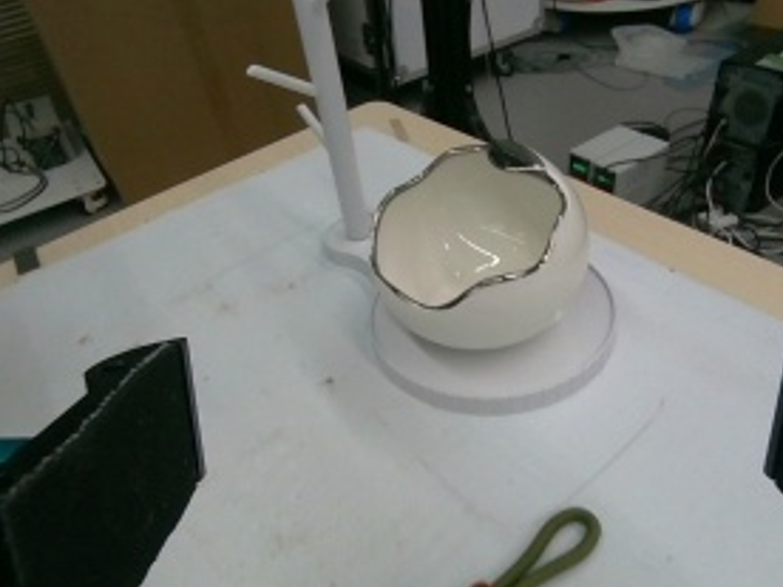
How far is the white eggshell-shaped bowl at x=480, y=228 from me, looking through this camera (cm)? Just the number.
42.0
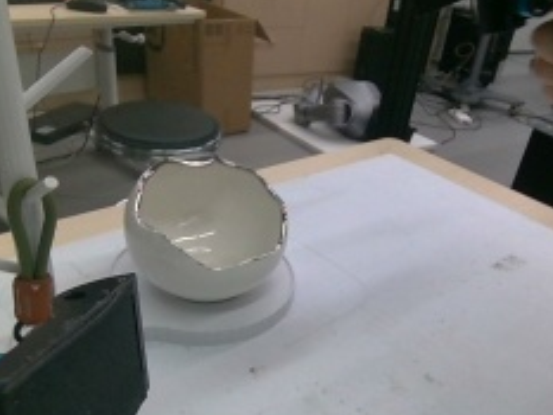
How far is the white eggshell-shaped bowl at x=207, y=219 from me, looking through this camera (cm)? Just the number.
47.8
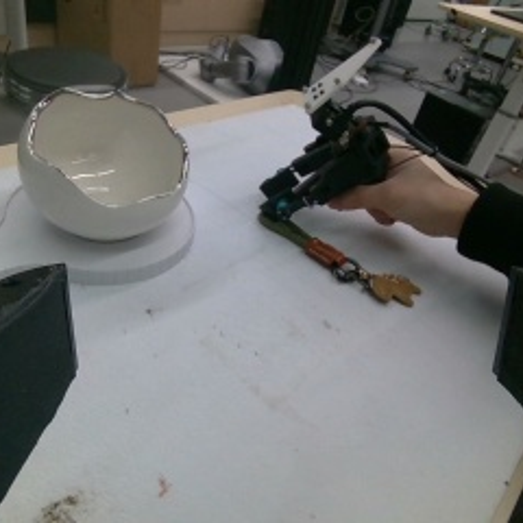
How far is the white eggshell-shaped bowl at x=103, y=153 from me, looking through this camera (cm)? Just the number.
42.8
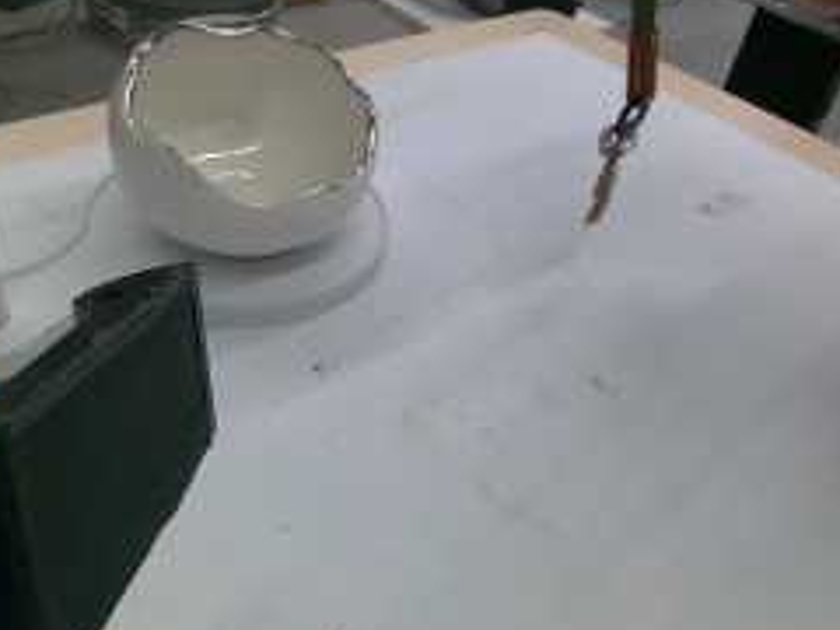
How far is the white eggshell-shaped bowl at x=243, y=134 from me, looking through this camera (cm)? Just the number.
43.9
